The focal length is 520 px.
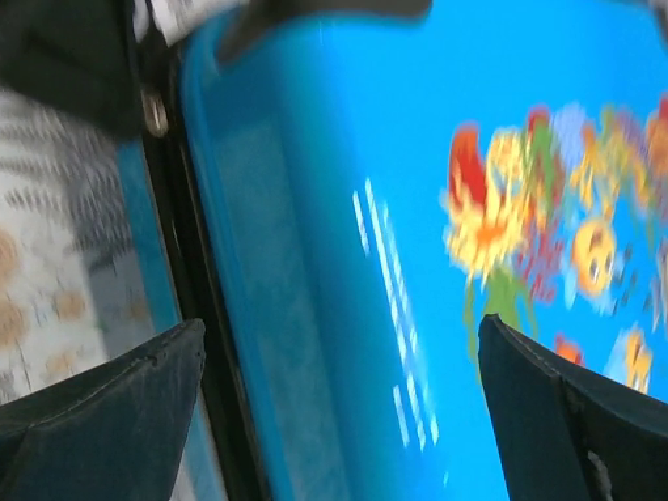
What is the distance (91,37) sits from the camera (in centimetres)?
19.9

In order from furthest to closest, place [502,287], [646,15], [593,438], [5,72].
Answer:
[646,15], [502,287], [5,72], [593,438]

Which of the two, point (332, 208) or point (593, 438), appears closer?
point (593, 438)

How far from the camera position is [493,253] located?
0.740 feet

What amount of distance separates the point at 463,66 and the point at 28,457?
0.702ft

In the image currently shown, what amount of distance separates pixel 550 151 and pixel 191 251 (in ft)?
0.612

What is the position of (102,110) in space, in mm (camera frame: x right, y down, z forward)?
(-98, -60, 221)

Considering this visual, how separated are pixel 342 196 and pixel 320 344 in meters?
0.058

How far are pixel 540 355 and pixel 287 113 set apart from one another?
0.411ft

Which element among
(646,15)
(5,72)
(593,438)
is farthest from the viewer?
(646,15)

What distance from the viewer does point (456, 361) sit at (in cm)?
20.5

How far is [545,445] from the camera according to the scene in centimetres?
9.7

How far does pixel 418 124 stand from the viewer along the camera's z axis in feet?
0.673

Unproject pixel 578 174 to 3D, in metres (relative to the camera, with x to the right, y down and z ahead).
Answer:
(0.131, -0.041, 0.274)

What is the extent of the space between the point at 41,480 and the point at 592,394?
87 mm

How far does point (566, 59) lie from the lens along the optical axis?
0.905 feet

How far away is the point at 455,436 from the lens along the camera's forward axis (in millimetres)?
202

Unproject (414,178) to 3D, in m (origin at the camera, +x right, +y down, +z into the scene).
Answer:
(0.031, -0.028, 0.201)

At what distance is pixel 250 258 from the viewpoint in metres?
0.223

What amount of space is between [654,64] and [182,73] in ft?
1.009

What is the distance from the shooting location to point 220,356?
251 mm

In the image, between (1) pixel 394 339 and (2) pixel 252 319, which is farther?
(2) pixel 252 319

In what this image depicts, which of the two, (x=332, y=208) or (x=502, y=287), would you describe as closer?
(x=332, y=208)
